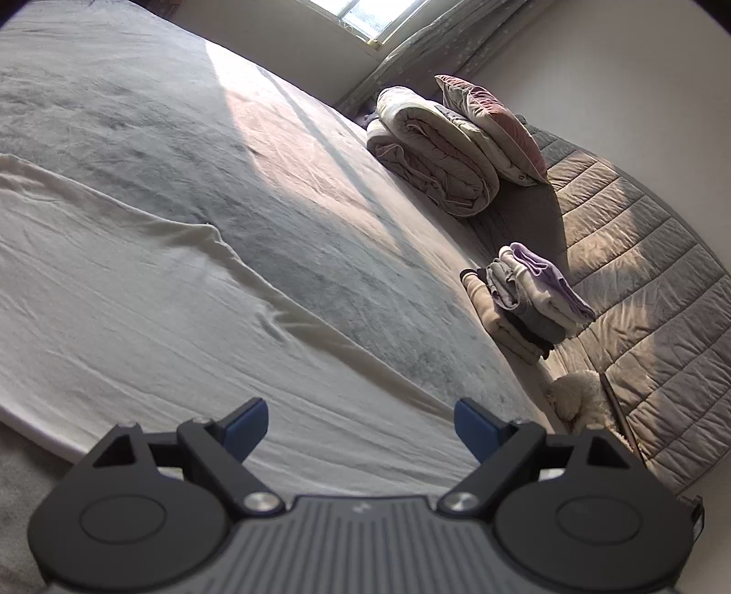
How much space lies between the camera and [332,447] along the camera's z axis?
19.9cm

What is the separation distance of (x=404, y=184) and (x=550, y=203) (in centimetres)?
58.5

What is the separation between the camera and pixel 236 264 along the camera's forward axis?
247 mm

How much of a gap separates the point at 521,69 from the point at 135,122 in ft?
7.970

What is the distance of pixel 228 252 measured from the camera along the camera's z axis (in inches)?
9.73

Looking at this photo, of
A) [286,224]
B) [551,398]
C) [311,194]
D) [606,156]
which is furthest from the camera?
[606,156]

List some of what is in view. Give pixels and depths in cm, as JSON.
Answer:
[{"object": "grey bed", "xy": [183, 114], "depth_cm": 37.0}, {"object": "long white garment", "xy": [136, 310], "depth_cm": 16.3}]

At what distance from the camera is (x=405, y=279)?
49.0 cm

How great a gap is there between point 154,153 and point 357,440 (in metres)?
0.329

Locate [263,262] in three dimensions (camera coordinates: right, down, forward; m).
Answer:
(-0.084, -0.052, 0.287)

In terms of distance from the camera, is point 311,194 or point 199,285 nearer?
point 199,285

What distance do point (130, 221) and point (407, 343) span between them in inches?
11.08

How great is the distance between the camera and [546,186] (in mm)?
1150

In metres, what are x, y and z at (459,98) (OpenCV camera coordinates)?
(0.421, -0.947, 1.185)

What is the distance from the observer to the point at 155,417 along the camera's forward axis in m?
0.135

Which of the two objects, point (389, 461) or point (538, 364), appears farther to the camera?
point (538, 364)

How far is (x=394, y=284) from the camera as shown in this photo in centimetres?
44.6

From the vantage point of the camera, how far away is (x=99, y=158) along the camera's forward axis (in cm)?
21.2
